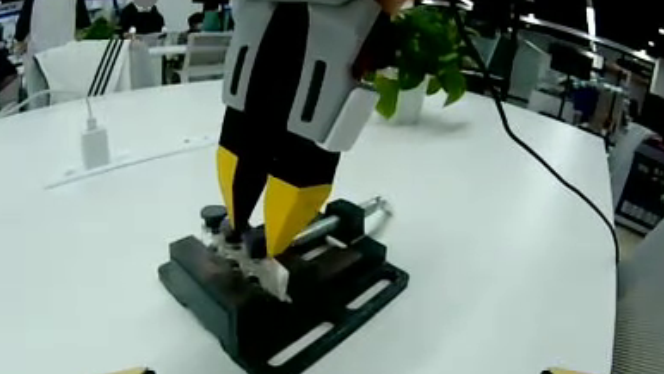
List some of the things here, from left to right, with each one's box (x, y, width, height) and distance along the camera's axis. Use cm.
1. white power strip: [46, 134, 171, 56], 43.7 cm
2. green potted plant: [81, 16, 34, 25], 231.8 cm
3. gray mesh chair: [181, 33, 51, 50], 287.0 cm
4. green potted plant: [372, 5, 101, 119], 69.3 cm
5. computer monitor: [489, 34, 32, 45], 188.4 cm
6. computer monitor: [549, 41, 43, 40], 392.2 cm
7. gray mesh chair: [609, 122, 48, 88], 214.2 cm

